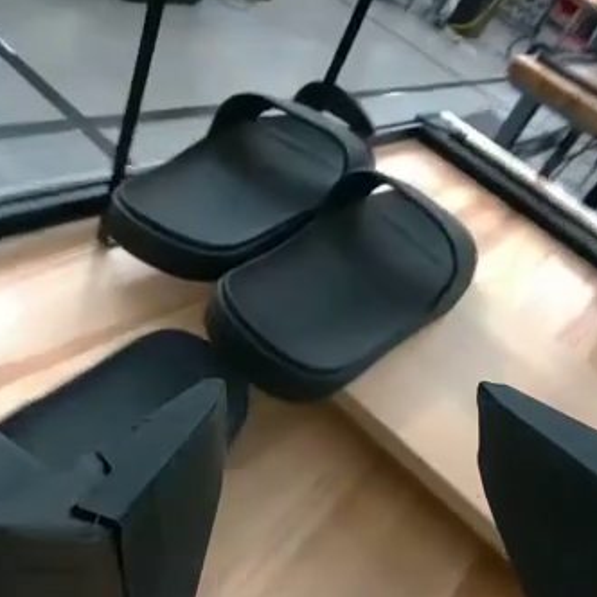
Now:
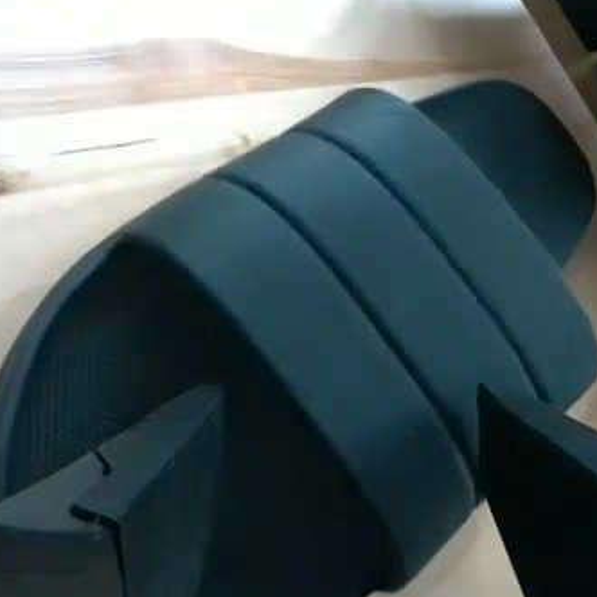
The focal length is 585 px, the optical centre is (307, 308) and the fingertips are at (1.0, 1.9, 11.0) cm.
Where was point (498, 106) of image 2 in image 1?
[162, 349]
